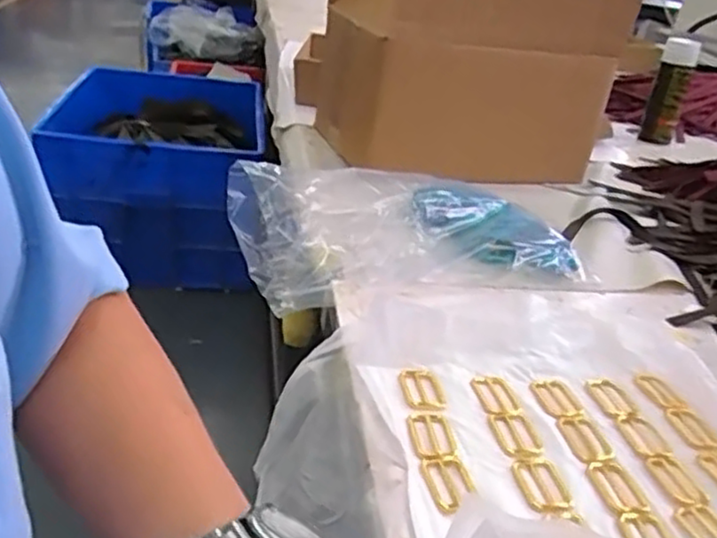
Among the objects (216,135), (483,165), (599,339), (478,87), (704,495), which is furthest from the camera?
(216,135)

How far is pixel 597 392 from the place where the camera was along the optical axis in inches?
22.82

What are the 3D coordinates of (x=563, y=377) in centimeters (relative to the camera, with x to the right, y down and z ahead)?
(17.3, 9.1, 59.0)

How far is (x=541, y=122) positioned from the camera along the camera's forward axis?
1.16 metres

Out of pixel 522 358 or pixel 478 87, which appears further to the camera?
pixel 478 87

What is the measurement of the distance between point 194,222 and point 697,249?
1512mm

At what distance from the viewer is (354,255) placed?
772mm

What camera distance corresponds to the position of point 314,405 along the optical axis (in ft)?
1.84

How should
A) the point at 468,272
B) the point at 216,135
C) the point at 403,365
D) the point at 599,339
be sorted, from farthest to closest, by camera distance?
the point at 216,135
the point at 468,272
the point at 599,339
the point at 403,365

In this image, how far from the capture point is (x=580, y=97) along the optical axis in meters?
1.03

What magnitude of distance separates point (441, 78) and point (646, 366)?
78.6 centimetres

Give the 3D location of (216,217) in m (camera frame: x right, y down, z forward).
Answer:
(-0.418, -0.151, 2.073)

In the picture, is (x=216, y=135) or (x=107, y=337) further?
(x=216, y=135)

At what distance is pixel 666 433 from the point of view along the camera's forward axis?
0.55 meters

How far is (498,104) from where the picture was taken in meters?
1.20

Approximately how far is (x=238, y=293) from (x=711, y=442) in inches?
67.21

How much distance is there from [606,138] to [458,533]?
108.4 cm

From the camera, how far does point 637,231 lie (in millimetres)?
927

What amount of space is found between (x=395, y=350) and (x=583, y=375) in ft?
0.54

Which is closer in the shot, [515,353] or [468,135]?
[515,353]

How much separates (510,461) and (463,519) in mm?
120

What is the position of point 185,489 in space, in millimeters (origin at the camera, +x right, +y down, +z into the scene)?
(-80, 102, 325)

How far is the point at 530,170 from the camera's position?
127.2cm
